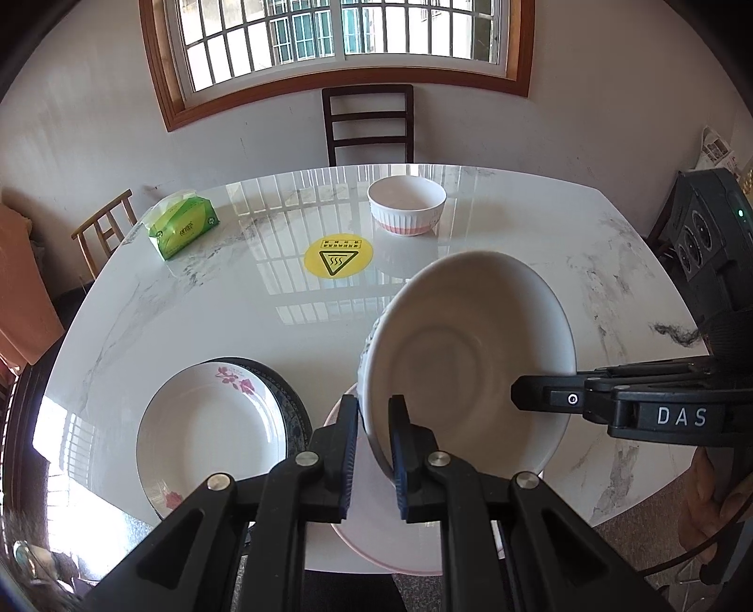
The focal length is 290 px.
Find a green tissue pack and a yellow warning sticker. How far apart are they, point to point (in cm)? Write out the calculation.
Green tissue pack: pixel (184, 215), depth ≈ 41.2 cm
Yellow warning sticker: pixel (338, 255), depth ≈ 39.2 cm
Gap in the image plane ≈ 30.7 cm
Depth gap = 41.2 - 39.2 = 2.0 cm
Distance = √(gap in the image plane² + depth gap²) = √(30.7² + 2.0²) = 30.8 cm
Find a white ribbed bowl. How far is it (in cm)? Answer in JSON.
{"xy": [406, 198], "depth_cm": 42.5}
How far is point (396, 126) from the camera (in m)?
0.936
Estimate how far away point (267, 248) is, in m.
0.415
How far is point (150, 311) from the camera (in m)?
0.356
